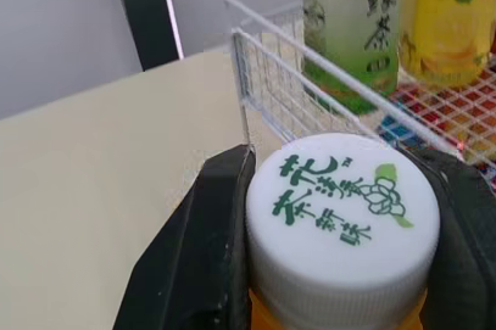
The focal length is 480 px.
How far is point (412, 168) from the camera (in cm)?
8.2
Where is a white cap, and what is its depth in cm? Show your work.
Position in the image: (343, 213)
Edges: (249, 241), (436, 241)
Apparent size = 436 - 249 = 187 px
Physical size ~ 2.8 cm
Depth = focal length * physical size / apparent size = 480 * 2.8 / 187 = 7.2 cm
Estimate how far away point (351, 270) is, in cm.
6.7
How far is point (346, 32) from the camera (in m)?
0.262
